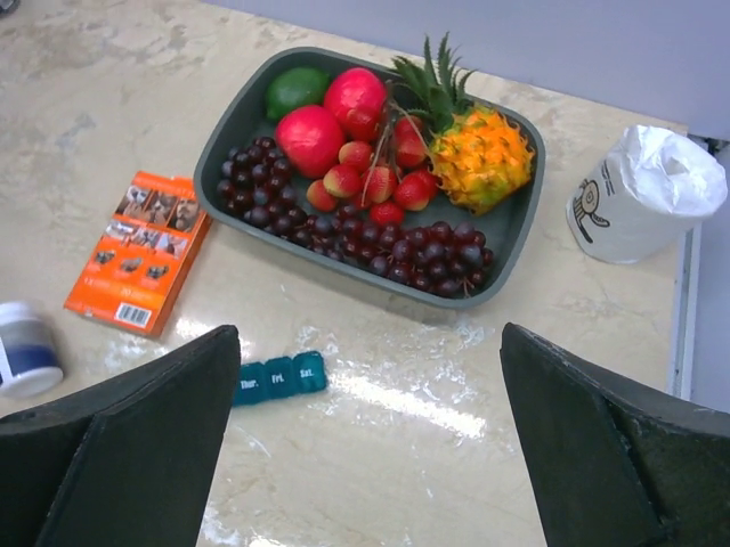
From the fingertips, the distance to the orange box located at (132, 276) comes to 41.3 centimeters.
